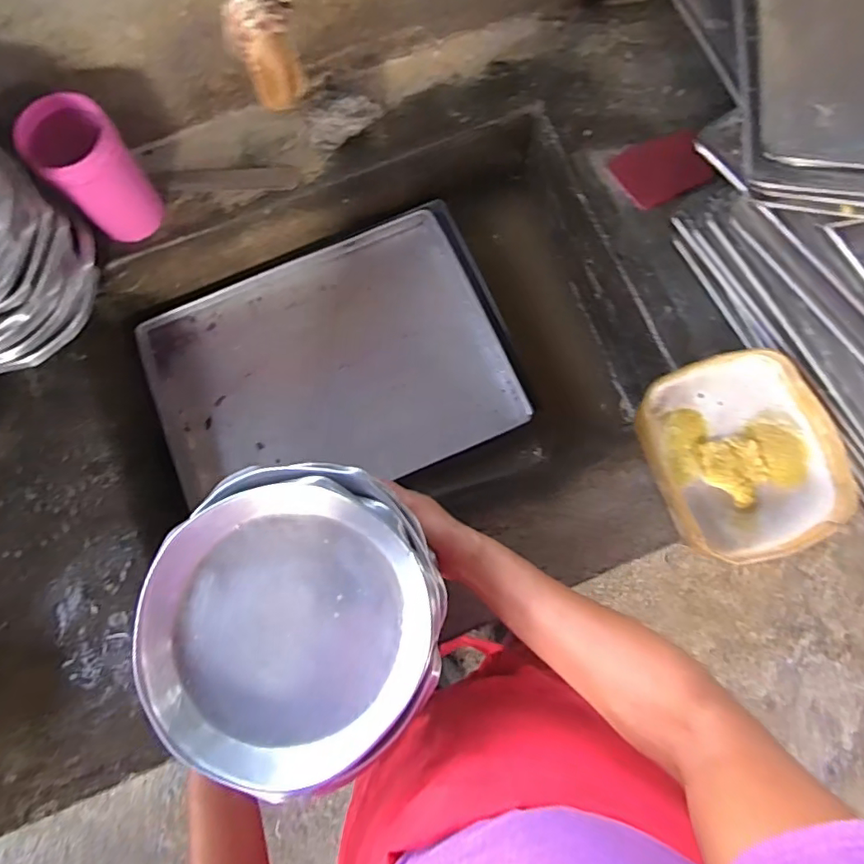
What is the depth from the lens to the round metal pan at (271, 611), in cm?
39.8
